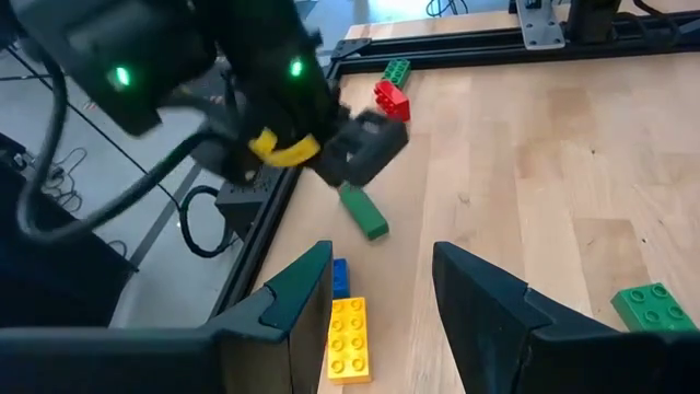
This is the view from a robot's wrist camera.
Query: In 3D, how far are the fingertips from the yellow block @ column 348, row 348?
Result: 19 cm
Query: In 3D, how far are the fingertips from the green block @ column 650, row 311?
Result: 25 cm
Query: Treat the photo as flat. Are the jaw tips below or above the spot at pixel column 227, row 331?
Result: above
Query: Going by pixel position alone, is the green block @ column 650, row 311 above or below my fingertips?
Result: below
